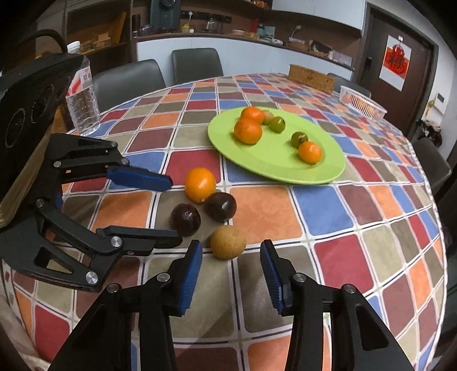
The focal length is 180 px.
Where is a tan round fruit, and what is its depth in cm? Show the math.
Position in the image: (227, 242)
Opposite edges: (211, 248), (244, 234)
Span in the image = √((244 - 211)² + (248 - 234)²) = 36 px
Real span ≈ 2.8 cm
Distance from the camera = focal length × real span / span in the image = 180 × 2.8 / 36 = 14.0 cm
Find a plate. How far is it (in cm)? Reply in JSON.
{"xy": [273, 159], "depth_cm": 23.0}
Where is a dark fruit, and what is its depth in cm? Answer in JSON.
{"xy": [184, 217], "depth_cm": 14.3}
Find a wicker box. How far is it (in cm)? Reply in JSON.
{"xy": [299, 74], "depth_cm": 71.4}
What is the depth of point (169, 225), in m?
0.158
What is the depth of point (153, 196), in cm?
17.9
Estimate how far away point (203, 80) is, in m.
0.554
